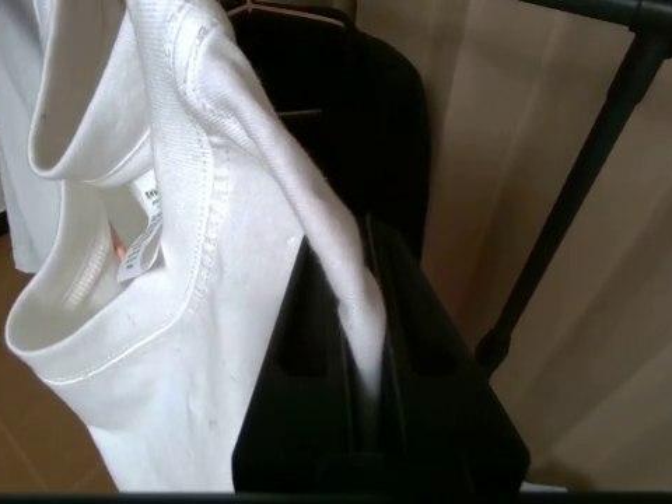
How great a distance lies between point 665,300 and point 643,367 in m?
0.16

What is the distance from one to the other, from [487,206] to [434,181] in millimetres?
107

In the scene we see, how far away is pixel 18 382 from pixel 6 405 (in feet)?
0.23

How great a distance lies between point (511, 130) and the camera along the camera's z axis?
693 millimetres

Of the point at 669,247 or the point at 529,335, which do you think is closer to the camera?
the point at 669,247

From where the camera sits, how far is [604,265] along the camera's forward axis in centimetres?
72.0

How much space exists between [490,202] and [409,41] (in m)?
0.30

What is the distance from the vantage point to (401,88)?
70.4 cm

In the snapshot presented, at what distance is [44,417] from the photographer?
4.055 ft

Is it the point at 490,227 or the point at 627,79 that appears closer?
the point at 627,79

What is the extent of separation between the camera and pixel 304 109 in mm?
610

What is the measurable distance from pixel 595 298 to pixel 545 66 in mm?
391

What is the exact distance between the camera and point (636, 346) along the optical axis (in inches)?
30.02

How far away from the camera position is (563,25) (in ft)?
1.86

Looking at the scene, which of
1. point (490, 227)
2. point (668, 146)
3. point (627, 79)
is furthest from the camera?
point (490, 227)

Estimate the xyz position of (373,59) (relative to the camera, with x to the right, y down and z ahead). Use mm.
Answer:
(53, -277, 654)

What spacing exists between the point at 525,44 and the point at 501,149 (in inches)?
6.34

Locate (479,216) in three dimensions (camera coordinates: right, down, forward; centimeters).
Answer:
(25.6, -6.3, 82.2)

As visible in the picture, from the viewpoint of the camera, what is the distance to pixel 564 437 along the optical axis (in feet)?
3.34

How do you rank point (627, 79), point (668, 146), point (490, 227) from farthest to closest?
point (490, 227) → point (668, 146) → point (627, 79)

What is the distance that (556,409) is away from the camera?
0.98m

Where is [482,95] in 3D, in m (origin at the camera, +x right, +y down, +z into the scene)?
(0.220, -0.235, 0.691)

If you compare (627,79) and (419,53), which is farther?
(419,53)
